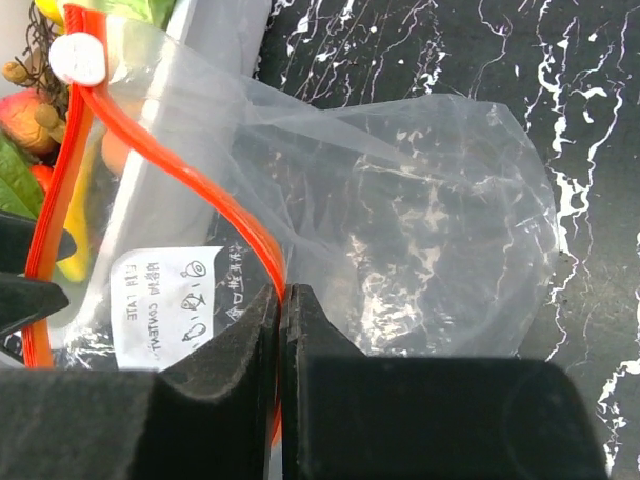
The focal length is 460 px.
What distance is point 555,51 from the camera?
14.80 inches

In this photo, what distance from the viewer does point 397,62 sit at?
1.405 feet

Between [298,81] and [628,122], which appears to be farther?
[298,81]

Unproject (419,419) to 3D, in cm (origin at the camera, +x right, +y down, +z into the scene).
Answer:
(0.7, 1.2, 3.2)

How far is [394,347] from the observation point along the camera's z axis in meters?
0.387

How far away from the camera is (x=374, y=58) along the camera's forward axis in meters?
0.438

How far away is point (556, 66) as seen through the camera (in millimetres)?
374

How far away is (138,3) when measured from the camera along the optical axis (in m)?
0.325

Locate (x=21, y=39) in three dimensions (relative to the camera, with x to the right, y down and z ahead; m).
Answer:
(-0.337, -0.226, 0.501)

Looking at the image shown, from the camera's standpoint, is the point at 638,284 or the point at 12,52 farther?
the point at 12,52

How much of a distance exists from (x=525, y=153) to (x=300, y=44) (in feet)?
0.823

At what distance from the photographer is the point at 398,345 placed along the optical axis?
38.6 centimetres

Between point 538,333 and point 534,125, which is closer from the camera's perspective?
point 538,333

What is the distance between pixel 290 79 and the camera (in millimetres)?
471

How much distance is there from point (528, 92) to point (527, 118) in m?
0.023

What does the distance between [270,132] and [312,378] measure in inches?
17.44

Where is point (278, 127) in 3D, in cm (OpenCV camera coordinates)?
(-4.2, -11.4, 46.3)

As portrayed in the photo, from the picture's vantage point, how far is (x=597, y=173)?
348mm

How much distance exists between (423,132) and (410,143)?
0.015m

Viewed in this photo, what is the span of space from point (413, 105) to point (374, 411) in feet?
1.353

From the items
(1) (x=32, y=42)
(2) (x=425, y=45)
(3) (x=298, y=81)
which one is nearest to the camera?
(2) (x=425, y=45)

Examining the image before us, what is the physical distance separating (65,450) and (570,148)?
401 millimetres

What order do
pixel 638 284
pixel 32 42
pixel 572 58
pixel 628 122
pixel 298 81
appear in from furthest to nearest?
1. pixel 32 42
2. pixel 298 81
3. pixel 572 58
4. pixel 628 122
5. pixel 638 284
